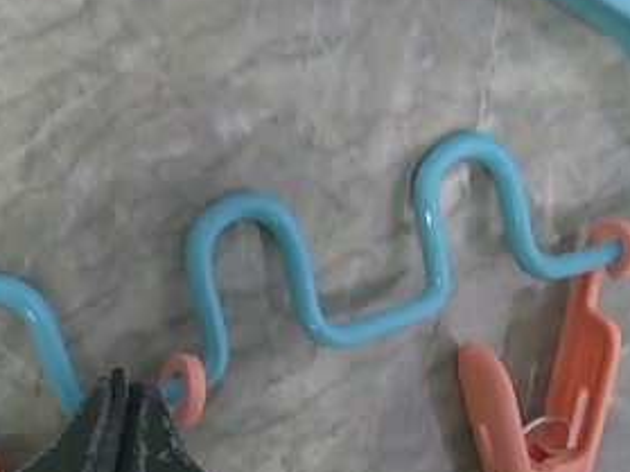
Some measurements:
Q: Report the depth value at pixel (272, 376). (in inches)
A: around 6.9 in
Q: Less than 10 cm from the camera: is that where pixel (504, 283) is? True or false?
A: false
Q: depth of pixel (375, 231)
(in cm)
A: around 17.8 cm
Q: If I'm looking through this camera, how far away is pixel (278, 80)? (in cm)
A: around 16.1 cm
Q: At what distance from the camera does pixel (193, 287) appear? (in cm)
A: around 16.1 cm
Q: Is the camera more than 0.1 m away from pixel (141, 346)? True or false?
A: true
